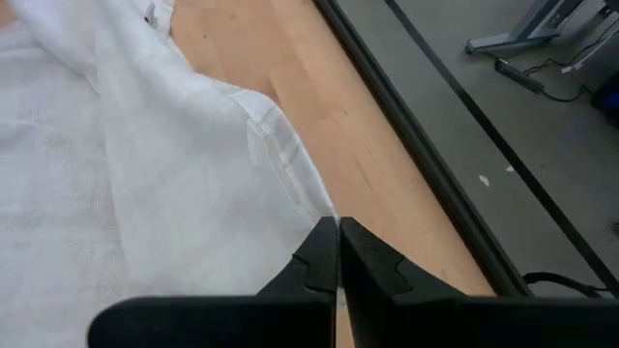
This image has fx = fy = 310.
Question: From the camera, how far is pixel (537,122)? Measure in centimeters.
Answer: Its depth is about 166.3 centimeters.

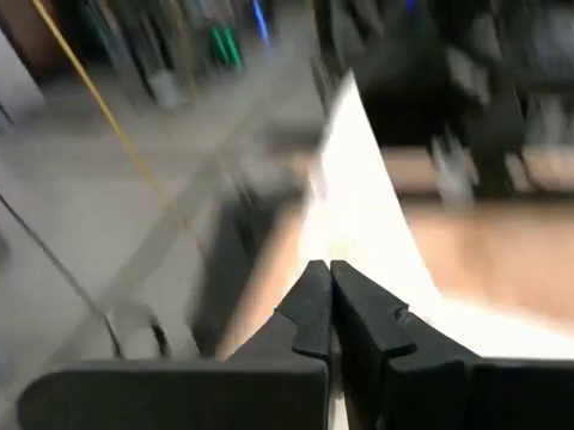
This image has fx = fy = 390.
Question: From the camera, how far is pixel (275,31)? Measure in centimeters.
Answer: Its depth is about 459.9 centimeters.

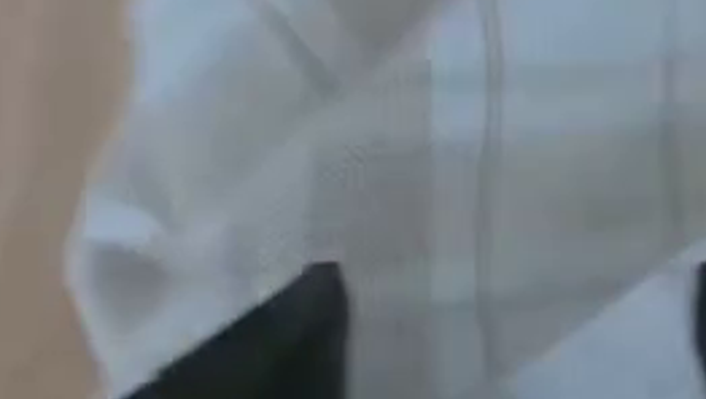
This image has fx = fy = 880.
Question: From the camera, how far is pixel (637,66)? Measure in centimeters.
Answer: Its depth is about 18.9 centimeters.

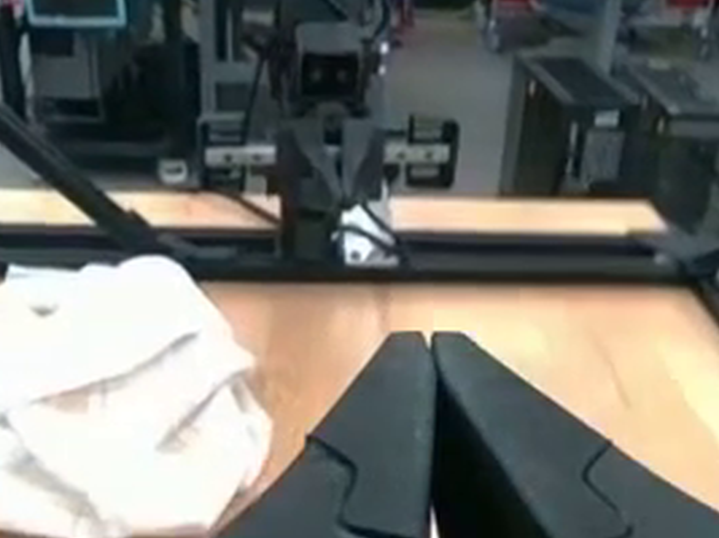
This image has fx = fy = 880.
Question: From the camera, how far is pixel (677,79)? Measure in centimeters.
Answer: Its depth is about 247.9 centimeters.

